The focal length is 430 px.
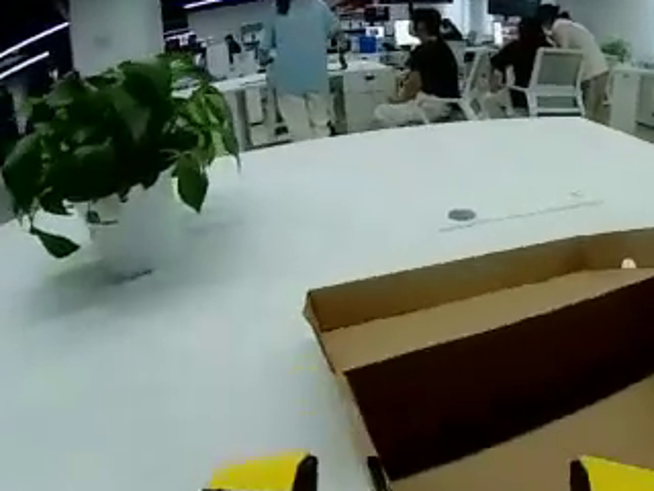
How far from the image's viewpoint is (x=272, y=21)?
2.530m

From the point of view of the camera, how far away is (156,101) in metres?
0.465

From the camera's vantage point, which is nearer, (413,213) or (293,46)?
(413,213)

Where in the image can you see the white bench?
[78, 404]

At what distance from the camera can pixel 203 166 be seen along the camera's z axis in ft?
1.810

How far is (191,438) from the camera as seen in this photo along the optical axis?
0.317m

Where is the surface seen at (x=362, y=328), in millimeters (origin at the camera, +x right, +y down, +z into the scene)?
(30, 71, 367)

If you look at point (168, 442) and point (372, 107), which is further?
point (372, 107)

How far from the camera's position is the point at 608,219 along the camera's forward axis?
0.528 metres

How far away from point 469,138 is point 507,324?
32.40 inches

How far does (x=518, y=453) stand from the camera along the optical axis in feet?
0.818

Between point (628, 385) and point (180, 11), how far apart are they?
23.025 feet

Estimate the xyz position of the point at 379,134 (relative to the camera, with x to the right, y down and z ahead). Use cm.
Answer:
(12.6, -28.6, 107.9)

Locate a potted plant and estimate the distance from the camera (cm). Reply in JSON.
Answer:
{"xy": [119, 148], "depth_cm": 45.1}

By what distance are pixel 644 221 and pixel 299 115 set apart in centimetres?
255.6

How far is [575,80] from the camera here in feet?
8.475

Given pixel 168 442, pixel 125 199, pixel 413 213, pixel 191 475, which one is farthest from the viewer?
pixel 413 213

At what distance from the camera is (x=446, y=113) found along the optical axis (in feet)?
8.475

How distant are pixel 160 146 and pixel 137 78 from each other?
0.294 ft
